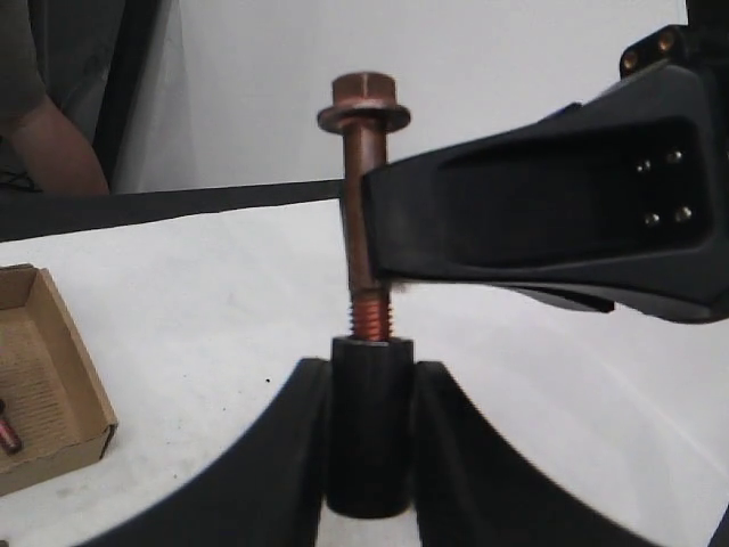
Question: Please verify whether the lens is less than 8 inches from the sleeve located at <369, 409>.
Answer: Yep.

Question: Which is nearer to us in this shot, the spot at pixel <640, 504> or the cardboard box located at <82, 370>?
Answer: cardboard box located at <82, 370>

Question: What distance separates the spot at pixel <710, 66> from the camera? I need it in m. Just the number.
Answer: 0.114

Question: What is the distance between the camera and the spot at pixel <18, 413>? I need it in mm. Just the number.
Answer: 381

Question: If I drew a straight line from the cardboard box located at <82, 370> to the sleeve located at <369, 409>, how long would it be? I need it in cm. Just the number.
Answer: 34.3

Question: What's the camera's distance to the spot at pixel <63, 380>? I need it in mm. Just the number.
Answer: 409

